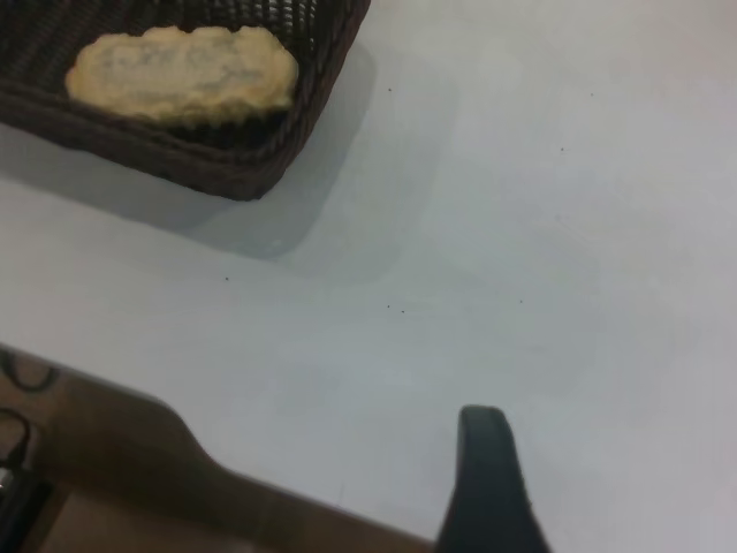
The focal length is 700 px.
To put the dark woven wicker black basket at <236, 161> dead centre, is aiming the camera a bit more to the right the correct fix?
No

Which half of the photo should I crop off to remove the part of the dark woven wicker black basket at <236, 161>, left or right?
Left

